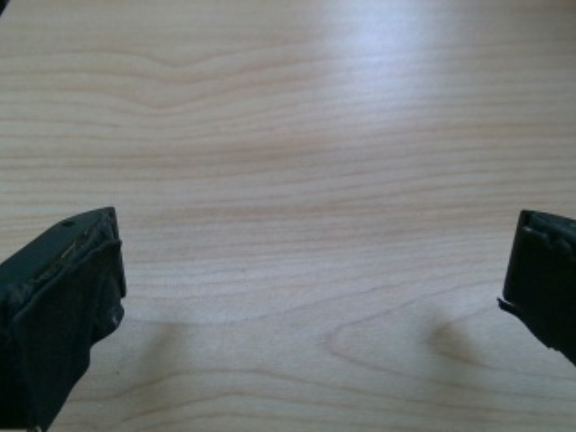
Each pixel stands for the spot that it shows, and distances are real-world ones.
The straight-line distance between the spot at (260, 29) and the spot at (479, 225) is 125 mm.
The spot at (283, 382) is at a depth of 98 mm.
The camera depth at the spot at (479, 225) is 123 mm.
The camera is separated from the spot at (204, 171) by 133 mm.
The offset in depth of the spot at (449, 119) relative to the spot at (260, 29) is -29 mm.
